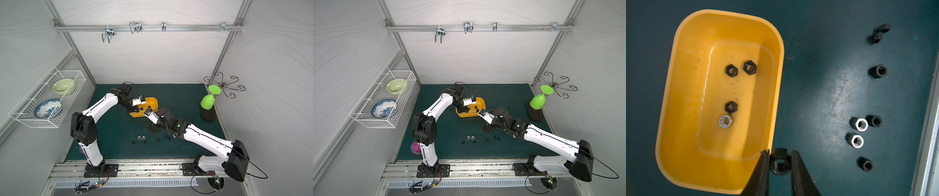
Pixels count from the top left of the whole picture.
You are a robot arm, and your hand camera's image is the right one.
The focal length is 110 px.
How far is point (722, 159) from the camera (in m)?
0.213
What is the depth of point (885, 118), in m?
0.228
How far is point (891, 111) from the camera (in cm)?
22.9
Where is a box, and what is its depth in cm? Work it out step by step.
Position in the image: (681, 85)
Endpoints: (664, 93), (776, 111)
Span in the image = √((776 - 664)² + (111 - 93)²) = 113 px
Physical span ≈ 16.5 cm
Depth = focal length × physical span / span in the image = 110 × 16.5 / 113 = 16.1 cm
